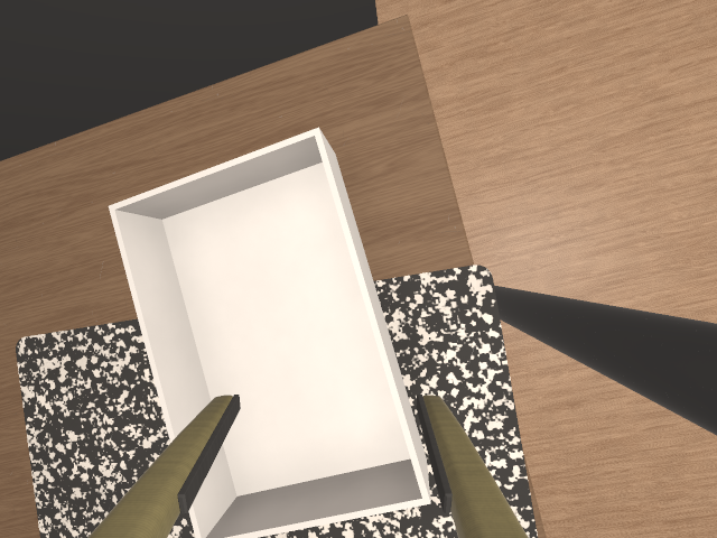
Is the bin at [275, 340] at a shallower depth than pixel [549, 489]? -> yes
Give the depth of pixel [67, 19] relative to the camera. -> approximately 49.9 cm
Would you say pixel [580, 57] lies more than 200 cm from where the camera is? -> no
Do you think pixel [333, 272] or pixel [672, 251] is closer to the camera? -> pixel [333, 272]
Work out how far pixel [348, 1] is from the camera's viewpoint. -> approximately 59.2 cm
